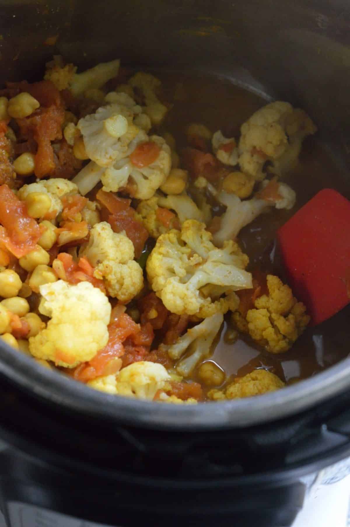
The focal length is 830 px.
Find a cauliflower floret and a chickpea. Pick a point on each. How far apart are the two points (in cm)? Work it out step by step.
Cauliflower floret: at (194, 270), depth ~ 33.9 cm
Chickpea: at (239, 184), depth ~ 36.4 cm
Offset in the image plane ~ 4.3 cm
Depth offset = 36.4 - 33.9 = 2.5 cm
Total distance = sqrt(offset in the image plane**2 + depth offset**2) = sqrt(4.3**2 + 2.5**2) = 5.0 cm
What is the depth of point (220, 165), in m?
0.37
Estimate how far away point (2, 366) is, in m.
0.24
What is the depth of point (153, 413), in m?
0.23
